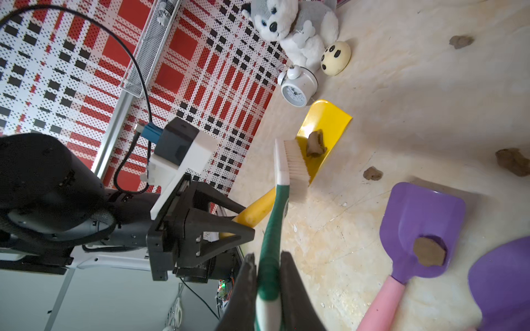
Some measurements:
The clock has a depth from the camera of 426 millimetres.
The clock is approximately 92 millimetres in width.
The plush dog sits 441 millimetres from the camera.
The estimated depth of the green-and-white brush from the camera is 157 millimetres.
